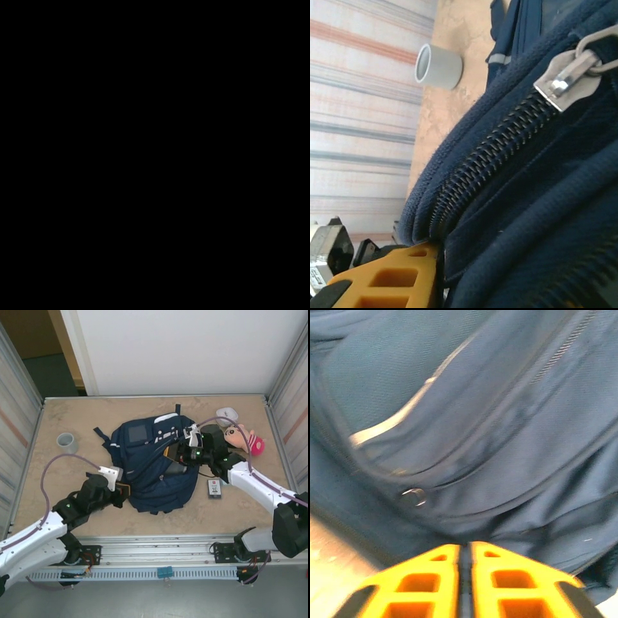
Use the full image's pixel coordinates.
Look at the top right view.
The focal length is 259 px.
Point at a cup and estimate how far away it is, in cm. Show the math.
Location: (438, 65)
Opposite edges: (433, 86), (444, 49)
Apparent span = √((444 - 433)² + (86 - 49)²) = 39 px
Real span ≈ 7.3 cm
Depth = focal length · real span / apparent span = 259 · 7.3 / 39 = 48.5 cm
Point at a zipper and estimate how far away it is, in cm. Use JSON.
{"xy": [511, 138], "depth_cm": 6.6}
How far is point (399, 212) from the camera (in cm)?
79.0
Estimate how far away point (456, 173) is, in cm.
7.1
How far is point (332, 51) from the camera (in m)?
0.629
